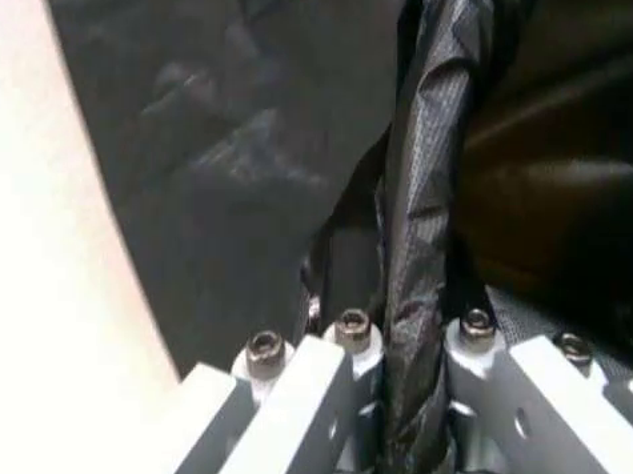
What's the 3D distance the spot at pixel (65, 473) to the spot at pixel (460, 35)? 289 mm or so.
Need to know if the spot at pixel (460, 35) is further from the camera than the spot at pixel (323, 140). No
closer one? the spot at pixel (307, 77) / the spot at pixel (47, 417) The spot at pixel (47, 417) sits closer.
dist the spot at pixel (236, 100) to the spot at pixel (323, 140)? Approximately 71 mm.
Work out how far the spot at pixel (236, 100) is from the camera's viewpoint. Estimated at 278 mm.
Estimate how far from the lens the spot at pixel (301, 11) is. I'd estimate 296 mm.
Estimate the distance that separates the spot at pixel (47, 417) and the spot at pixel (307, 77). roughly 224 mm
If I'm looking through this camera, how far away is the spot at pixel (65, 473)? It's about 273 mm away.
